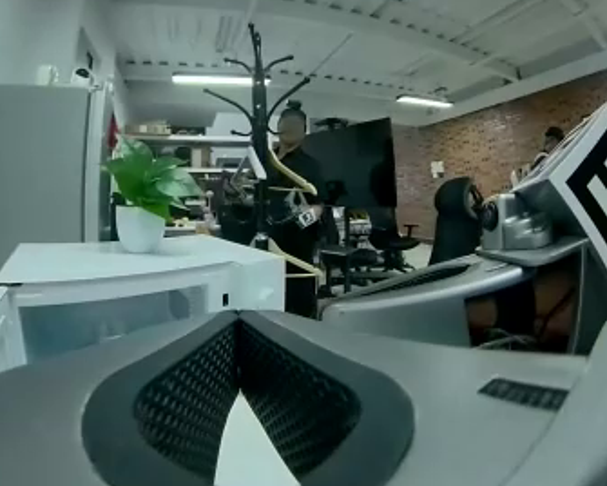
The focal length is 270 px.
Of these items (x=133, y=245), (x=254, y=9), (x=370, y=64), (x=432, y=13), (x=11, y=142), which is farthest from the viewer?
(x=370, y=64)

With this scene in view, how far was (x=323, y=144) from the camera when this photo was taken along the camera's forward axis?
8.109ft

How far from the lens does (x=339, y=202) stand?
2.437 metres

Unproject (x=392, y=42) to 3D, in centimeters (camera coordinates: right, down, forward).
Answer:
(116.0, -224.4, 267.1)

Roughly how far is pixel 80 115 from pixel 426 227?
5837 millimetres

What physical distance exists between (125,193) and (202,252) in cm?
17.2

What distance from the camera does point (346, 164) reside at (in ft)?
7.619

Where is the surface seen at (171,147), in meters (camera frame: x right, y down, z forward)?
(-1.695, -1.193, 3.094)

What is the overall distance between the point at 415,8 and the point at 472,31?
96.0cm

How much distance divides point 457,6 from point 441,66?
135.3cm

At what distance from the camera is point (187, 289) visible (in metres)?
0.471

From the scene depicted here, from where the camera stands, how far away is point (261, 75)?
0.841 metres

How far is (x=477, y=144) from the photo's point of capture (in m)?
4.395

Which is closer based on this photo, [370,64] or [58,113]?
[58,113]

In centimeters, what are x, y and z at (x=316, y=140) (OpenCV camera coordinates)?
(14.5, -96.7, 251.8)

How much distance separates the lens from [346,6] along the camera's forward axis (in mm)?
1992

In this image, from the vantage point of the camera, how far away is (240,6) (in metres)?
1.687

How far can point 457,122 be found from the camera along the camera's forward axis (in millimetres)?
4566

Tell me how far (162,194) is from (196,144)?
323.7 centimetres

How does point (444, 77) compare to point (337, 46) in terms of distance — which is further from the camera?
point (444, 77)

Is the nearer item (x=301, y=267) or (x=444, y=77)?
(x=301, y=267)

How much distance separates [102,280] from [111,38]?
92.47 inches

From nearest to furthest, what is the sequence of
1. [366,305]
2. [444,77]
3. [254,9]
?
[366,305], [254,9], [444,77]
